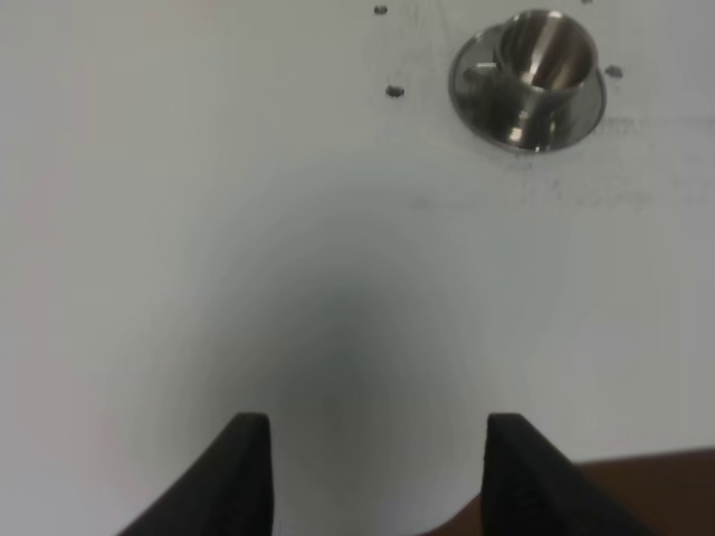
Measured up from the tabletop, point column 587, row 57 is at 4.3 centimeters.
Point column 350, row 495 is 0.0 centimeters above the tabletop.
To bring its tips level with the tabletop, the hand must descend 20.5 centimeters.
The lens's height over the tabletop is 33.0 centimeters.
